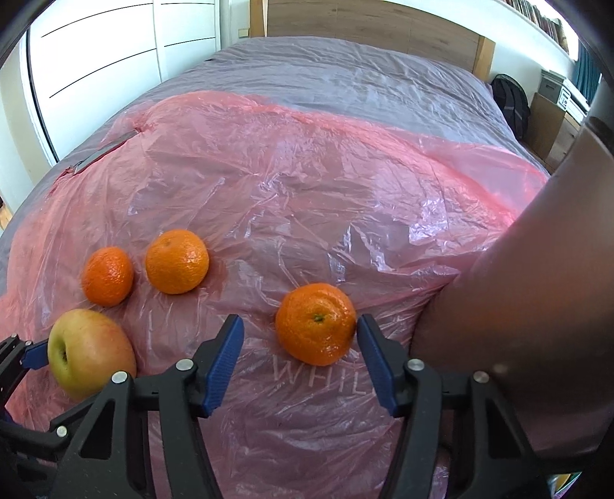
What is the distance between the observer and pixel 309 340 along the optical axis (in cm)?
11.0

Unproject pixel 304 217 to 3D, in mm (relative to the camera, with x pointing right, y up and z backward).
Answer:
(4, 28, -170)

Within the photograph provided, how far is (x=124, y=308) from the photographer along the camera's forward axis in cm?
13.4

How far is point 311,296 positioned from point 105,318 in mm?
132

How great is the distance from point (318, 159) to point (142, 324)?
0.667 ft

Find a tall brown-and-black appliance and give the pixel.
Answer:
(530, 326)

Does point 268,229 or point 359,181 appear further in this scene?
point 359,181

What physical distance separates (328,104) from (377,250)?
0.32m

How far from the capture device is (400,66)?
27.81 inches

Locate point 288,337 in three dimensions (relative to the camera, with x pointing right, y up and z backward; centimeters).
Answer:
(-0.6, -4.1, -11.5)

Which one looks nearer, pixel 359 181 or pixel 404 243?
pixel 404 243

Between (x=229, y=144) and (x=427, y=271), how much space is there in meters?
0.23

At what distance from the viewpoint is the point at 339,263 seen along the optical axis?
149mm

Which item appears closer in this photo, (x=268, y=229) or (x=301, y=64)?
(x=268, y=229)

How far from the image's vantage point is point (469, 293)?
3.80 inches

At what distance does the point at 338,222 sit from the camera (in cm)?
16.5

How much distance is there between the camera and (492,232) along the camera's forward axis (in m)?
0.17

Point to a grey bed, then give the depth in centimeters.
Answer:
(345, 77), 53.6 centimeters

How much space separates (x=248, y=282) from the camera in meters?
0.14
